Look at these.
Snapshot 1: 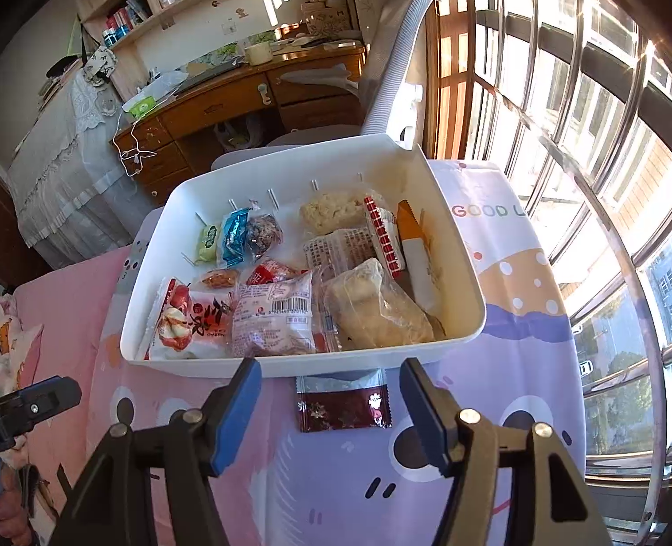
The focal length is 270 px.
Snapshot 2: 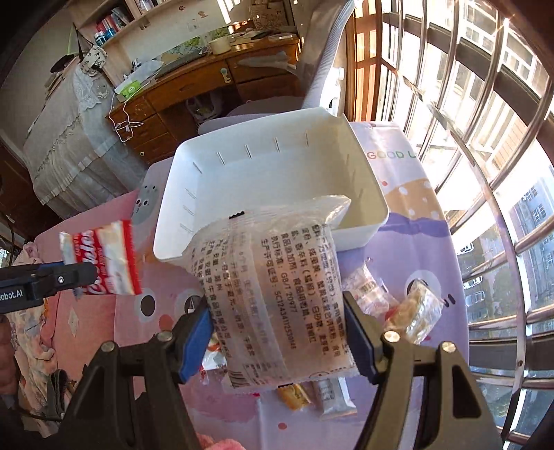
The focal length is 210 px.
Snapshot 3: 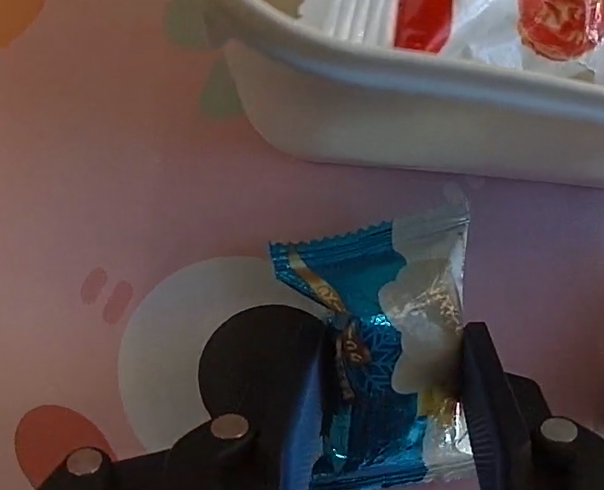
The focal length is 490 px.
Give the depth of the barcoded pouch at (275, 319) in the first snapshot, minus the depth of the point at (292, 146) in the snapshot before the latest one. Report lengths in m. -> -0.201 metres
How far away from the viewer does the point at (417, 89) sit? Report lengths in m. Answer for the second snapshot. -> approximately 0.350 metres
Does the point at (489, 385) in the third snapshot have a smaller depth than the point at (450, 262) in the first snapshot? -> yes
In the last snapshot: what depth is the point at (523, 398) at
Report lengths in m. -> approximately 0.083 metres
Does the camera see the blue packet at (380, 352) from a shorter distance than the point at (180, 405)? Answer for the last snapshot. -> yes
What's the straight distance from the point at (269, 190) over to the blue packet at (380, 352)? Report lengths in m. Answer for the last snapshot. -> approximately 0.052 metres
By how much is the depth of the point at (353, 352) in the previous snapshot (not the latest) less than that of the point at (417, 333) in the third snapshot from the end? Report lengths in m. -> 0.100 metres
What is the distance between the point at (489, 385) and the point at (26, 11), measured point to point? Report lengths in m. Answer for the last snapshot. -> approximately 0.160 metres
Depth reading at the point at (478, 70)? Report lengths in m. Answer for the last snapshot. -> approximately 0.045 metres
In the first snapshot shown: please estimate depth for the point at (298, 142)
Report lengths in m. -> approximately 0.811 metres
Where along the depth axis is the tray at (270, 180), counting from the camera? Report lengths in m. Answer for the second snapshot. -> approximately 0.373 metres
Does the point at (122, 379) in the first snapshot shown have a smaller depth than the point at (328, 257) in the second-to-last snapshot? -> no
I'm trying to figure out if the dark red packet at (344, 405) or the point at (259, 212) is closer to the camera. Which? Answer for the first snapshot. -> the dark red packet at (344, 405)
